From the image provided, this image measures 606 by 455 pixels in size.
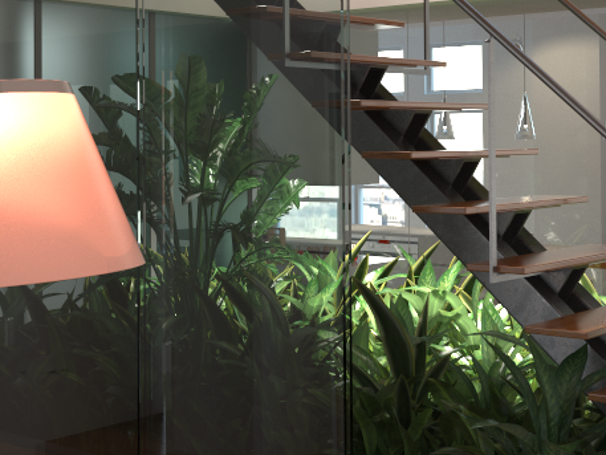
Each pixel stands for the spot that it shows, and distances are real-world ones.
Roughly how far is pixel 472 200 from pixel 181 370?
1.12 m

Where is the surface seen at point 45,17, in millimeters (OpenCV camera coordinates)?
(-957, -781, 4384)

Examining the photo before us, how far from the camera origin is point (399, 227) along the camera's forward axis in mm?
6447

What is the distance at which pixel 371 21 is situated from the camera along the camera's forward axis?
4.39 m

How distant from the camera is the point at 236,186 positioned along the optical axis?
3769mm

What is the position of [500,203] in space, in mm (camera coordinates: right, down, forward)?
(622, -75, 3681)

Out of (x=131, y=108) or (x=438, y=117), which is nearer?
(x=131, y=108)

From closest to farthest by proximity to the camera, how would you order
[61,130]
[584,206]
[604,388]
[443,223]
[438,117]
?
1. [61,130]
2. [604,388]
3. [443,223]
4. [584,206]
5. [438,117]

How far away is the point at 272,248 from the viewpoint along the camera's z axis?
3.68 meters

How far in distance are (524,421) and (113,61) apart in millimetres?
1855

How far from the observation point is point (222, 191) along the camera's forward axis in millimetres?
3813

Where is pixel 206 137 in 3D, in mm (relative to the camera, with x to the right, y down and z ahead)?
(-315, -295, 3849)

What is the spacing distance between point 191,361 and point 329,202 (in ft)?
2.65

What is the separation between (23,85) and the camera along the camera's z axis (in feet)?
4.69

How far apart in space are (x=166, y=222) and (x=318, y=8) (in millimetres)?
957

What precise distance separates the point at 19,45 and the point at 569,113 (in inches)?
105

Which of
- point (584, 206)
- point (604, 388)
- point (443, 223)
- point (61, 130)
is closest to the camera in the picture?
point (61, 130)

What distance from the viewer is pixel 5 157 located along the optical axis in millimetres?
1392

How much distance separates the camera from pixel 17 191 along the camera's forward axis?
4.54ft

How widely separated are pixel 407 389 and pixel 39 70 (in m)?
1.82

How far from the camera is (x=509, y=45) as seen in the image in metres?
3.32

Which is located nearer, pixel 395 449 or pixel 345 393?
pixel 345 393
